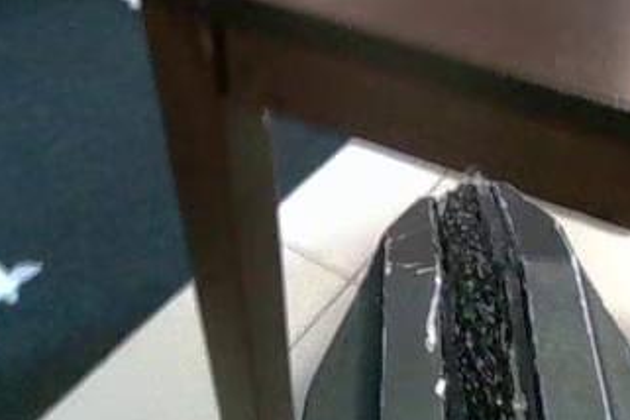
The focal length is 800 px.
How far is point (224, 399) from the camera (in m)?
0.582
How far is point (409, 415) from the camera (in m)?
0.068
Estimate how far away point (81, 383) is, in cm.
97.3
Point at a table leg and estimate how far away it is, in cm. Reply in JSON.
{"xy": [220, 148], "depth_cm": 40.9}
